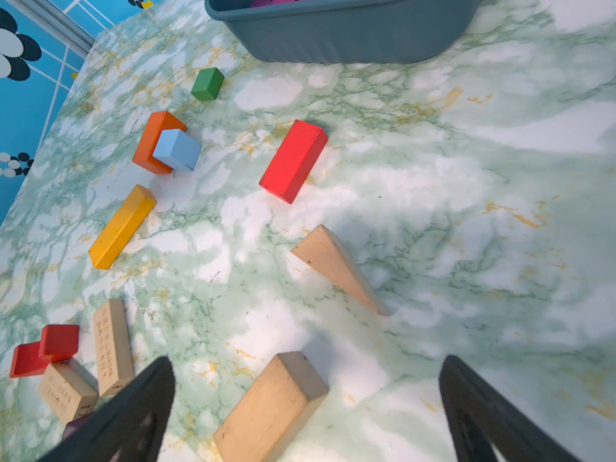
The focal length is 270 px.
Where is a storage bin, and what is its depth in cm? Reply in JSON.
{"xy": [402, 22], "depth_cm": 17.5}
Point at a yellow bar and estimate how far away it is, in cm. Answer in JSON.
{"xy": [129, 217], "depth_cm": 29.3}
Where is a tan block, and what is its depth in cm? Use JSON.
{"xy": [112, 344], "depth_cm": 24.0}
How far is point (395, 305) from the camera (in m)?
0.163
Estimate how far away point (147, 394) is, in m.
0.081
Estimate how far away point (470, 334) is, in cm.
14.3
